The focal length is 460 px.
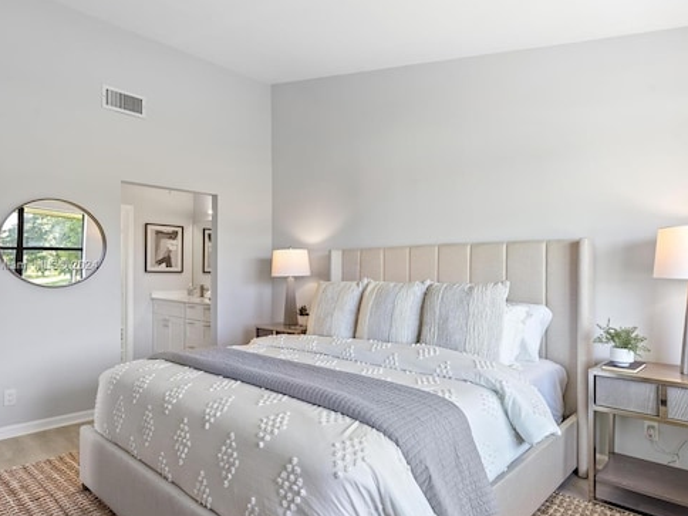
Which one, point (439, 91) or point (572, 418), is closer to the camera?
point (572, 418)

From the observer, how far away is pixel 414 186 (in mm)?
3702

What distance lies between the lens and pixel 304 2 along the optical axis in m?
3.04

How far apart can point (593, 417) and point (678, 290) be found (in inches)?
35.2

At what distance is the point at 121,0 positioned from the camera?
3331 millimetres

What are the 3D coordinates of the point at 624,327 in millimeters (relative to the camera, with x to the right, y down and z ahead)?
(1704, 423, 2696)

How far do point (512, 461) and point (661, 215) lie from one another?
66.8 inches

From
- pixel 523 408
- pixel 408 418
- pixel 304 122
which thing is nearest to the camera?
pixel 408 418

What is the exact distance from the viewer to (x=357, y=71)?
4.06 m

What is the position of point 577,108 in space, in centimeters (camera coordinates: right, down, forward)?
(151, -96, 290)

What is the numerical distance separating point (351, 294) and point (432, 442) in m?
1.82

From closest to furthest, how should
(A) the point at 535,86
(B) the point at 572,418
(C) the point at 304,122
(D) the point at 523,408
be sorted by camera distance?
(D) the point at 523,408 → (B) the point at 572,418 → (A) the point at 535,86 → (C) the point at 304,122

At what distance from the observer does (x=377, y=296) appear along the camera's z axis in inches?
121

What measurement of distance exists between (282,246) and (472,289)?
2497 mm

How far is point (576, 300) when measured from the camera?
2.76 m

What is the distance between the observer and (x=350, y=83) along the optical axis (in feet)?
13.6

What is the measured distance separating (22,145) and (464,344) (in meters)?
3.32

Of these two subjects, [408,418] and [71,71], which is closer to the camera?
[408,418]

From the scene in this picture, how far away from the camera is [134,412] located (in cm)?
216

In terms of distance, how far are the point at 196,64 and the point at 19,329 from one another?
261 cm

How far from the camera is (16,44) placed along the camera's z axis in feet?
11.2

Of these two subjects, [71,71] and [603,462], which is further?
[71,71]

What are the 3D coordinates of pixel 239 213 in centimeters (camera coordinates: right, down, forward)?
(-102, -43, 464)
